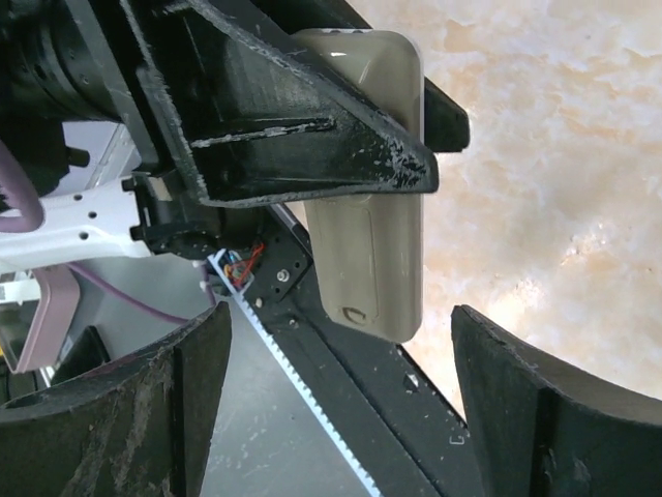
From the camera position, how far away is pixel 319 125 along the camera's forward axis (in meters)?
0.136

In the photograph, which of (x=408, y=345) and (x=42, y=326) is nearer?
(x=408, y=345)

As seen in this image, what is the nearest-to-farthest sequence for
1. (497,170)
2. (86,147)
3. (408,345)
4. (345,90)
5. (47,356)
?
(345,90) < (497,170) < (408,345) < (86,147) < (47,356)

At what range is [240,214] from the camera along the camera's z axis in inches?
19.43

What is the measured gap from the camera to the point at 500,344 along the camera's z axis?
104mm

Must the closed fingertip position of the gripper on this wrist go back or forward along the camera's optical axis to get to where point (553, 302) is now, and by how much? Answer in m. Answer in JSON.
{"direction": "forward", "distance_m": 0.204}

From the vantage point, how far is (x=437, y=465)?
15.99 inches

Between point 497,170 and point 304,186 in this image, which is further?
point 497,170

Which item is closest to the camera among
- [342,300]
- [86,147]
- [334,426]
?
[342,300]

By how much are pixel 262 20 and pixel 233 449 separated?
0.537 meters

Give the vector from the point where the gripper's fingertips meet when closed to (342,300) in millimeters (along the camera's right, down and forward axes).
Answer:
(2, 1, 48)

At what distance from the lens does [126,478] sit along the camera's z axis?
0.260ft

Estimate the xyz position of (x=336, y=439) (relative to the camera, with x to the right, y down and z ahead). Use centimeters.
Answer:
(0.6, 20.0, 46.6)

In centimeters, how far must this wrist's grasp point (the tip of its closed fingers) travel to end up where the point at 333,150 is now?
5.3

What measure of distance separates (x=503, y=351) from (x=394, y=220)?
0.071m

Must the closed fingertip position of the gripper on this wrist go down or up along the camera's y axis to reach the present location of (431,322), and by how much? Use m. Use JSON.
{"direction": "down", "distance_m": 0.048}

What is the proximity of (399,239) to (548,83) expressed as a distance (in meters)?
0.278

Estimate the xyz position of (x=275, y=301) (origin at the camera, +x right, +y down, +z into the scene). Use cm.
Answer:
(-6.2, 6.0, 51.2)

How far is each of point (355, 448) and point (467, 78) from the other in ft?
1.226

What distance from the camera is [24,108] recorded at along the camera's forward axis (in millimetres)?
202

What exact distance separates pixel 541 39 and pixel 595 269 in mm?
193

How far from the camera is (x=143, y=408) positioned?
85 millimetres

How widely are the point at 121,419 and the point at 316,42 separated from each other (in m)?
0.114

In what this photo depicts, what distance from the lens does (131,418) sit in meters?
0.081

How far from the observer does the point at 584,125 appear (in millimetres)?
341

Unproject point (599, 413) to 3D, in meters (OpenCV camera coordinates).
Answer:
(0.039, 0.024, 0.063)

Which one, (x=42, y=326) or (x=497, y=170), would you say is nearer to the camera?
(x=497, y=170)
